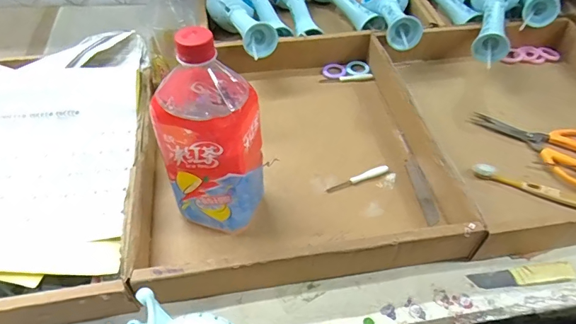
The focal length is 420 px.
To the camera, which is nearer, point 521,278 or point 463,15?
point 521,278

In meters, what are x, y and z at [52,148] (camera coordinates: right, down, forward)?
(-0.272, -0.016, 0.484)

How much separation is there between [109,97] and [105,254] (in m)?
0.217

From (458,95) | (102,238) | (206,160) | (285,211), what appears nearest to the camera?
(206,160)

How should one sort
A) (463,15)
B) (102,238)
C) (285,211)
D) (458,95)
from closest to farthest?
(102,238), (285,211), (458,95), (463,15)

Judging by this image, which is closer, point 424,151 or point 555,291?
point 555,291

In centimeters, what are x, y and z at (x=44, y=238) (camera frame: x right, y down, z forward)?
(-23.6, 7.4, 40.8)

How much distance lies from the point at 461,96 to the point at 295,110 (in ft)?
0.841

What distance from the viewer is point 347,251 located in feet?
1.307

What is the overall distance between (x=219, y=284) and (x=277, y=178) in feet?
0.494

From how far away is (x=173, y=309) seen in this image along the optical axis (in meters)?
0.410

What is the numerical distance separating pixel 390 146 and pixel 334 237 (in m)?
0.164

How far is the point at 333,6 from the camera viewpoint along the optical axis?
766mm

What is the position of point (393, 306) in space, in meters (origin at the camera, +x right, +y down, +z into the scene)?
(0.105, 0.144, 0.418)

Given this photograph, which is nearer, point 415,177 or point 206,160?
point 206,160

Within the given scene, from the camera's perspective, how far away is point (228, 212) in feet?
1.408

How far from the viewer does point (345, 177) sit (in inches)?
20.25

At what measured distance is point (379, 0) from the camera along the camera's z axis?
0.701 metres

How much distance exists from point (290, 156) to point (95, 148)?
0.235 metres

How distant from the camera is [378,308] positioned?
417 millimetres

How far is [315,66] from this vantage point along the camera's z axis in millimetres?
677

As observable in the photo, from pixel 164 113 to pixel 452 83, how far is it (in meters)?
0.482

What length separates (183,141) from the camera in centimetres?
36.8
